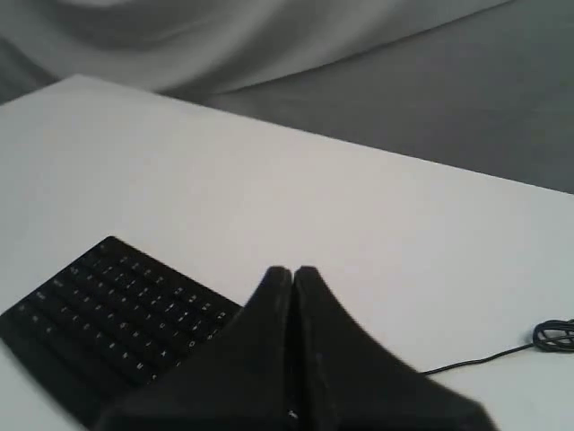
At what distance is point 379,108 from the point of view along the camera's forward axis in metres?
1.145

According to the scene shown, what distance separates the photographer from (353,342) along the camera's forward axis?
0.251 ft

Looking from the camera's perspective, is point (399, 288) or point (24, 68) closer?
point (399, 288)

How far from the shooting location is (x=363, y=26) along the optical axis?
1.041 metres

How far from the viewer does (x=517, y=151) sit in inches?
40.39

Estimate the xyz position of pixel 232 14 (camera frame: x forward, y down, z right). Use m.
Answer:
(1.110, -0.455, -0.134)

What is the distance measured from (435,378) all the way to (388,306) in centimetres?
8.3

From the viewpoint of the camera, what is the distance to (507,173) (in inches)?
41.77

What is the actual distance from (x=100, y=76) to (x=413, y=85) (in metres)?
0.791

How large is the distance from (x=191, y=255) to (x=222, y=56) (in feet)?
2.585

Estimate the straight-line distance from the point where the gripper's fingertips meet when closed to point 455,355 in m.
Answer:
0.325

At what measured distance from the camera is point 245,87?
1326mm

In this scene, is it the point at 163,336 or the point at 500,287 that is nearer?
the point at 163,336

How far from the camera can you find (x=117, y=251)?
0.492 m

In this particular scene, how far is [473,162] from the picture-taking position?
1.093 meters

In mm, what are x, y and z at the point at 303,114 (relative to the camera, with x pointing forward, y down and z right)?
(1272, -239, 50)

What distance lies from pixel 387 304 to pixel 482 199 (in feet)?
0.737

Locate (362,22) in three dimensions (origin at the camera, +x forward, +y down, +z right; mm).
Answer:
(1037, -407, 178)

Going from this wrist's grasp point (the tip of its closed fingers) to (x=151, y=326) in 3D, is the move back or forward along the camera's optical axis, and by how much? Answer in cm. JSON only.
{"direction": "forward", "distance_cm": 28.6}

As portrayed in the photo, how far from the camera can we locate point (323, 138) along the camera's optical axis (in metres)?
0.739

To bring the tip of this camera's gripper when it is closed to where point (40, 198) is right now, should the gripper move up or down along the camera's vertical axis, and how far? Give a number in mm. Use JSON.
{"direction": "up", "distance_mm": 32}

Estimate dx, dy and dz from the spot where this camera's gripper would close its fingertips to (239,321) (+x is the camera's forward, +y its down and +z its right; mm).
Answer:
(-35, -10, -11)

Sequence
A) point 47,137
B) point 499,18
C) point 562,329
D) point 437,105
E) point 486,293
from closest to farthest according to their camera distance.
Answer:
1. point 562,329
2. point 486,293
3. point 47,137
4. point 499,18
5. point 437,105

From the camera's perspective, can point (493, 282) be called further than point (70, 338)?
Yes

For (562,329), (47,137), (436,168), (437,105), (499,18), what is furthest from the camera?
(437,105)

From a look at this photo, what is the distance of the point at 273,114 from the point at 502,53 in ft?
2.058
